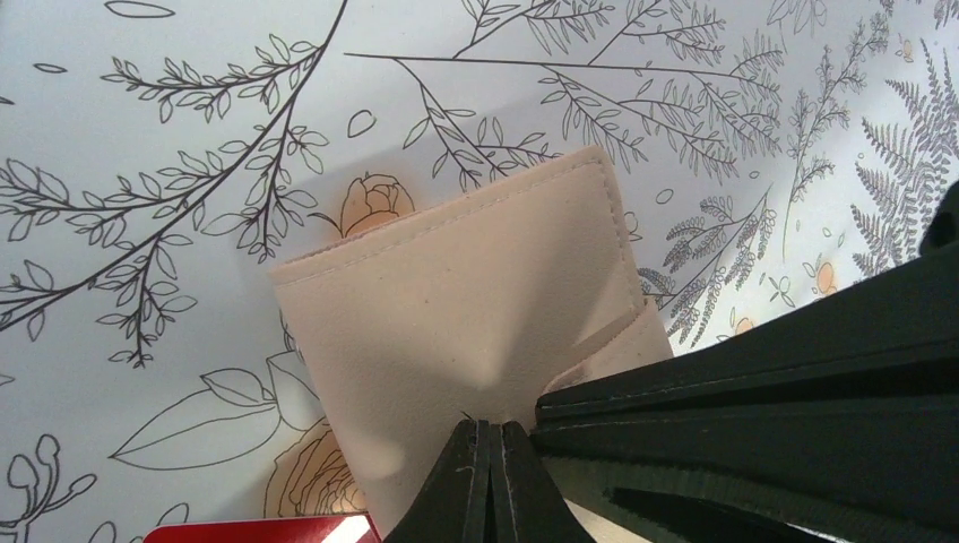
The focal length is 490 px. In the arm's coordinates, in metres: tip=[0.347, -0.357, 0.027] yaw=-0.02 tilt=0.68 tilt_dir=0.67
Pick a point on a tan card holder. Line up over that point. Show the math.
Tan card holder: pixel (471, 308)
Going straight down, the gripper lands at: (448, 421)
Error right in the picture ≈ -0.004 m
Error up in the picture ≈ 0.027 m
Picture right, in the arm's axes = (cos(yaw), sin(yaw)) = (cos(-0.02), sin(-0.02)) = (1.000, -0.020)
Picture up, in the arm's axes = (-sin(yaw), cos(yaw)) = (0.020, 1.000)
Move = error right × picture right + error up × picture up = -0.004 × (1.000, -0.020) + 0.027 × (0.020, 1.000) = (-0.003, 0.027) m
Goal = tip + move = (0.347, -0.357) + (-0.003, 0.027) = (0.344, -0.330) m
Length of the move = √((-0.003)² + 0.027²) = 0.027 m
Lined up before the move (within 0.02 m)? 0.027 ≥ 0.02, so no
